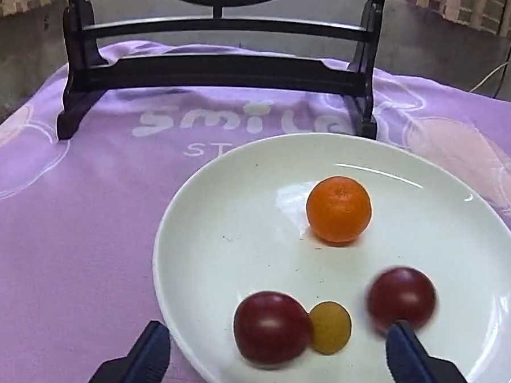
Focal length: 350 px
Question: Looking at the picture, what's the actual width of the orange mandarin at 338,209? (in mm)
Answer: About 46 mm.

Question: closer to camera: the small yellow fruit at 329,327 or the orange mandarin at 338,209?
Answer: The small yellow fruit is nearer.

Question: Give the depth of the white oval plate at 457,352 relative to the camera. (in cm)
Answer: Roughly 19.1 cm from the viewpoint.

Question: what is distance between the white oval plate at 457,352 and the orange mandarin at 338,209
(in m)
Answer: 0.122 m

